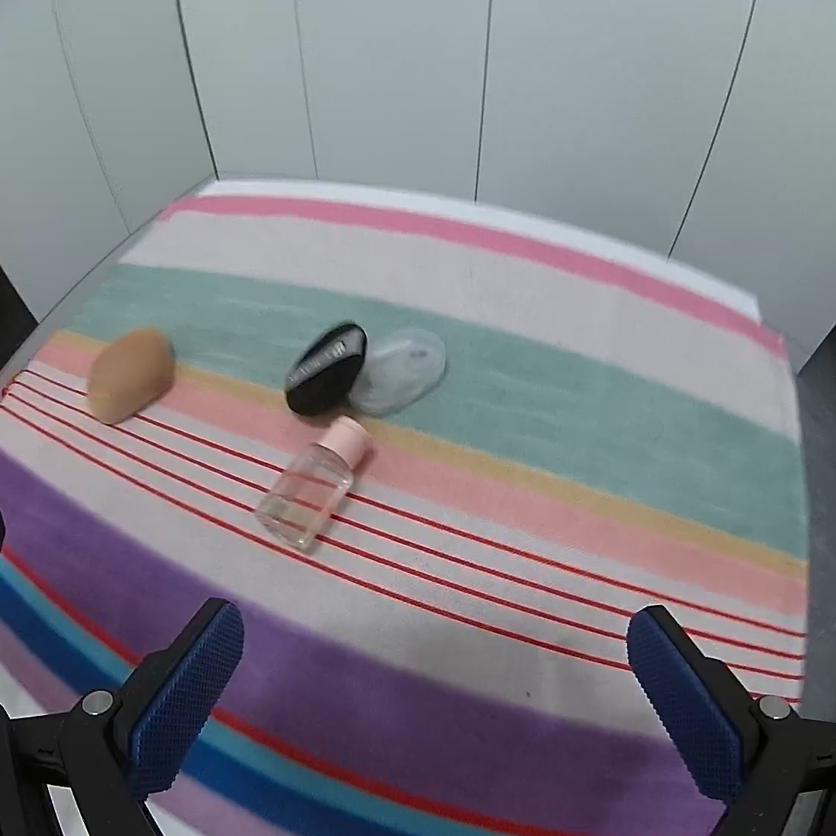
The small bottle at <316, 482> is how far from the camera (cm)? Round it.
20 centimetres
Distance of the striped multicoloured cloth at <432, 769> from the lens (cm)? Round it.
16 centimetres
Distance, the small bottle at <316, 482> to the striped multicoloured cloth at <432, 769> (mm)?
133 millimetres
